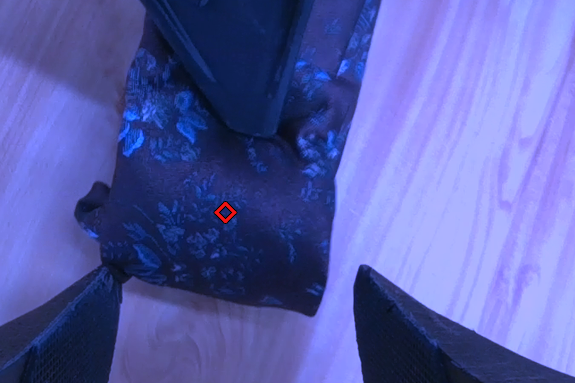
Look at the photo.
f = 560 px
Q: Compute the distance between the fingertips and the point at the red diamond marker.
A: 2.7 cm.
